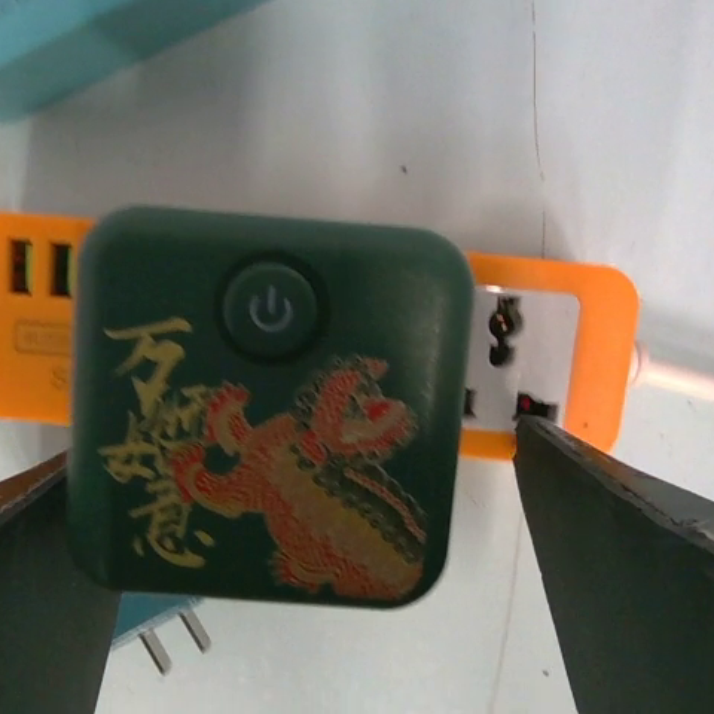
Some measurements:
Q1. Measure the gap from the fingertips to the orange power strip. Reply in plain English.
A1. The Euclidean distance from the gripper fingertips to the orange power strip is 84 mm.

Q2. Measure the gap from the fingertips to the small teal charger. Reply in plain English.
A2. The Euclidean distance from the gripper fingertips to the small teal charger is 113 mm.

